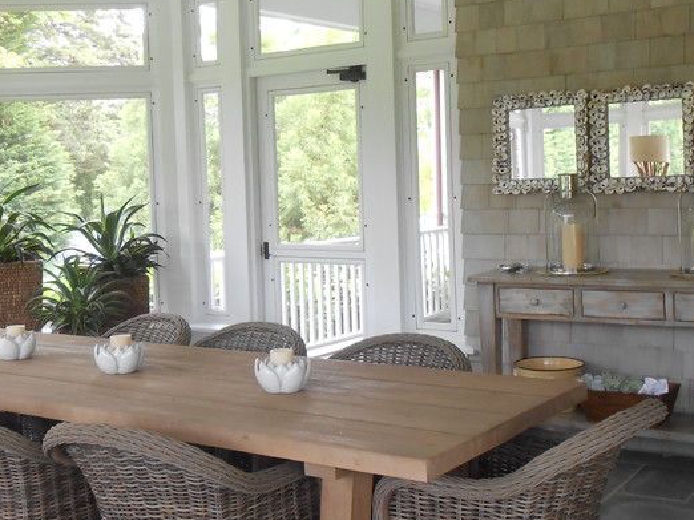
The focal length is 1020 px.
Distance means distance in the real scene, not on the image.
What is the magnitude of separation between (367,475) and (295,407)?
353 mm

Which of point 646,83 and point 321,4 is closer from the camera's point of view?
point 646,83

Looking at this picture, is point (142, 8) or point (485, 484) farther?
point (142, 8)

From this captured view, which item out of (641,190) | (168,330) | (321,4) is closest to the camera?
(168,330)

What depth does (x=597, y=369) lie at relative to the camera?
5.14 m

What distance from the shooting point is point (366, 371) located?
10.7 feet

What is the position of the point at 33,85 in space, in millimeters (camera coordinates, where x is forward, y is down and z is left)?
(6259, -1094, 1967)

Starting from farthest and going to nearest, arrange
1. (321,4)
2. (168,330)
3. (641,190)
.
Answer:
(321,4)
(641,190)
(168,330)

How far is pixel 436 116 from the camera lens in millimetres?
5628

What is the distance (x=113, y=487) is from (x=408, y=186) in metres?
3.44

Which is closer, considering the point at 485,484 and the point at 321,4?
the point at 485,484

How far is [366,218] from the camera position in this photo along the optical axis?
587cm

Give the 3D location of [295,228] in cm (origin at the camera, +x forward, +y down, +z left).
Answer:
(617, -19, 31)

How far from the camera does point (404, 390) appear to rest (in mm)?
3008

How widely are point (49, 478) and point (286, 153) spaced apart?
3.51 metres

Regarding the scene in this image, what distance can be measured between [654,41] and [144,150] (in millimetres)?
3198

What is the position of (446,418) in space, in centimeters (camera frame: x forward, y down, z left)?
(266, 40, -25)

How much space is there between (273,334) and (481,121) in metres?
1.96

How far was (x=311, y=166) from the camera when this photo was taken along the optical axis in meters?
6.07

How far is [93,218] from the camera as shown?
21.0ft

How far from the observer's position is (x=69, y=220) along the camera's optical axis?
6.39 m

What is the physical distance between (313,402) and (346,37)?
337cm

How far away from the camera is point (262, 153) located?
623 cm
